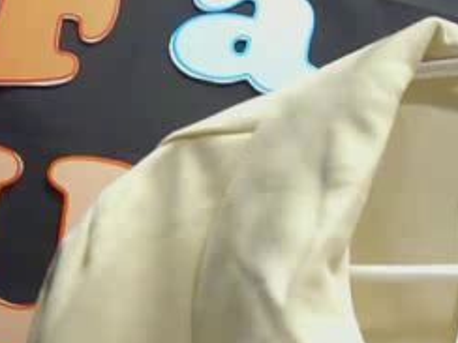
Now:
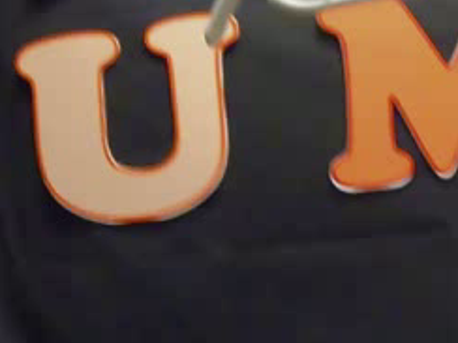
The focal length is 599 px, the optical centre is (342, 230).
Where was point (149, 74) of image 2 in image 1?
[42, 207]
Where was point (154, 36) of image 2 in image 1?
[57, 169]
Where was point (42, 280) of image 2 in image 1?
out of view
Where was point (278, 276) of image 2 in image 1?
out of view
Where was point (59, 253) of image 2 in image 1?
out of view
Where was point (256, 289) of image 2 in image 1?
out of view
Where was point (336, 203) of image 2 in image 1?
out of view
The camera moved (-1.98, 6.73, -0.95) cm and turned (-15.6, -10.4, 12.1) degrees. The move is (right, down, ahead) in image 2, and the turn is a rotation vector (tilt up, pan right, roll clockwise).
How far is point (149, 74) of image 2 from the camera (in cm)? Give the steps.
In image 1: (42, 207)
Lens distortion: too large to triangulate
Estimated depth: about 76.6 cm
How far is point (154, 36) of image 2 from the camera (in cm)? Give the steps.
In image 1: (57, 169)
Lens distortion: too large to triangulate
Estimated depth: about 75.3 cm
